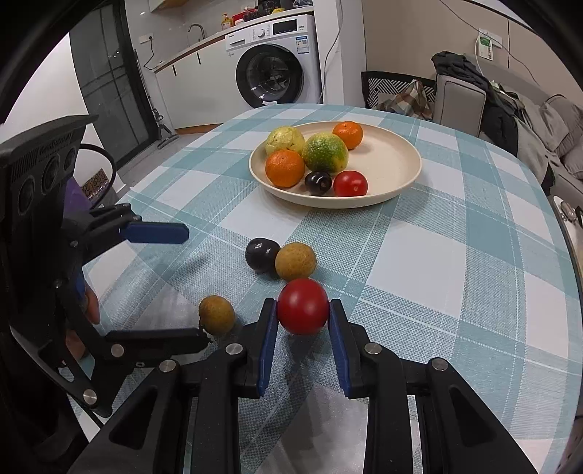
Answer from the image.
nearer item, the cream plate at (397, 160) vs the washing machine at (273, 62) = the cream plate
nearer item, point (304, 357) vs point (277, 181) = point (304, 357)
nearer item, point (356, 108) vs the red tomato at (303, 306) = the red tomato at (303, 306)
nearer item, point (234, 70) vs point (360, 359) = point (360, 359)
